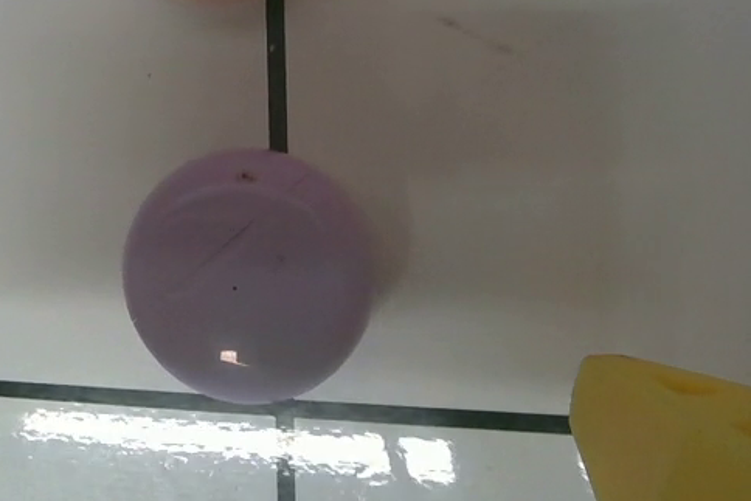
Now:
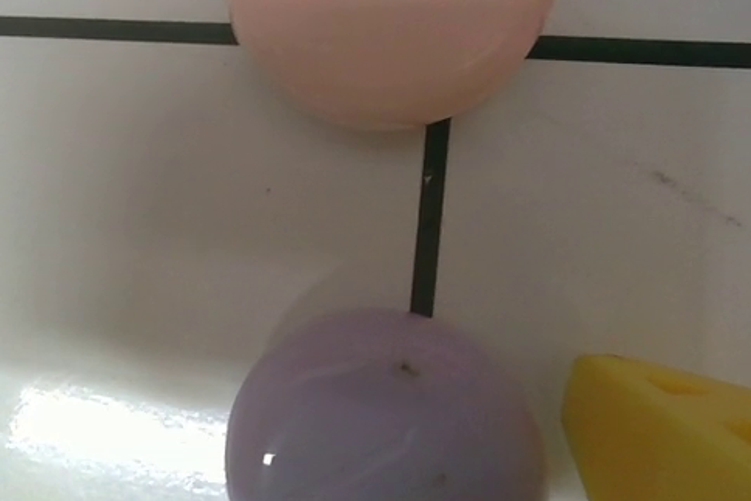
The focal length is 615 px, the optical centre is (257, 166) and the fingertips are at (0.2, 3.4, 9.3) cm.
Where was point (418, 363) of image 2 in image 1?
[255, 172]
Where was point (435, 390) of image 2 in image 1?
[268, 188]
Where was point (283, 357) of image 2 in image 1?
[157, 195]
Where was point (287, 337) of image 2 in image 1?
[163, 179]
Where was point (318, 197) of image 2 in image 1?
[189, 74]
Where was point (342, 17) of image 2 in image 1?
out of view
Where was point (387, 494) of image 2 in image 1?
[240, 278]
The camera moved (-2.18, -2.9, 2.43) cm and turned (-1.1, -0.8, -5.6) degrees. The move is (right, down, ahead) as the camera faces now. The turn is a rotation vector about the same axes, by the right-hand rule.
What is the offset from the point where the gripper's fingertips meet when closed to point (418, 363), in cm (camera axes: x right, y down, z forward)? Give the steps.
In image 1: (255, 172)
Lens distortion: small
Corrected for the turn = (255, 172) rotated by (1.1, 0.8, 5.6) degrees = (264, 160)
Disparity in y = 160 - 363 = -203 px
Pixels from centre = 160 - 166 = -6 px
Depth = (focal length * move down - pixels from centre * move ahead) / disparity = (615 * (-2.9) - (-6) * 2.43) / (-203) = (-1783.5 - (-14.58)) / (-203) = -1768.92 / (-203) = 8.7 cm
Right of the camera = (x - centre x) * depth / focal length = (418 - 257) * 8.7 / 615 = 2.3 cm
Down from the camera = (y - centre y) * depth / focal length = (363 - 166) * 8.7 / 615 = 2.8 cm
Offset = (right, down, depth) - fingertips = (2.3, 2.8, 8.7) - (0.2, 3.4, 9.3) = (2.1, -0.6, -0.6) cm
Between the fingers? maybe
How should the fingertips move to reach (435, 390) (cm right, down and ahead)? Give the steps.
In image 1: (268, 188)
Lens distortion: small
Corrected for the turn = (268, 188) rotated by (1.1, 0.8, 5.6) degrees = (275, 178)
Disparity in y = 178 - 390 = -212 px
Pixels from centre = 178 - 166 = 12 px
Depth = (focal length * move down - pixels from centre * move ahead) / disparity = (615 * (-2.9) - 12 * 2.43) / (-212) = (-1783.5 - 29.16) / (-212) = -1812.66 / (-212) = 8.6 cm
Right of the camera = (x - centre x) * depth / focal length = (435 - 257) * 8.6 / 615 = 2.5 cm
Down from the camera = (y - centre y) * depth / focal length = (390 - 166) * 8.6 / 615 = 3.1 cm
Offset = (right, down, depth) - fingertips = (2.5, 3.1, 8.6) - (0.2, 3.4, 9.3) = (2.3, -0.3, -0.7) cm
Between the fingers? maybe
